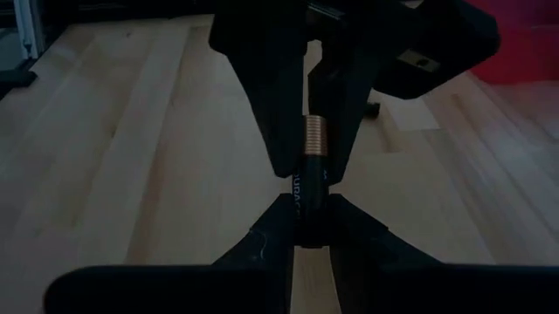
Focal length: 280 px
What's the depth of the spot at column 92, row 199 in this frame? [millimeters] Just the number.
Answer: 228
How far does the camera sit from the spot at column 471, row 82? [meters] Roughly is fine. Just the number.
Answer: 0.32
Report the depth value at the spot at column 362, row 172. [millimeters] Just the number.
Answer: 239
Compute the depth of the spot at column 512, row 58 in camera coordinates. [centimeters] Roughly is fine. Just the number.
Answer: 29
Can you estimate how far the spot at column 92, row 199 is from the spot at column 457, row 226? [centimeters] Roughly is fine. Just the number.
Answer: 28
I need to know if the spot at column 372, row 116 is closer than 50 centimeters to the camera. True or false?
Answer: True.
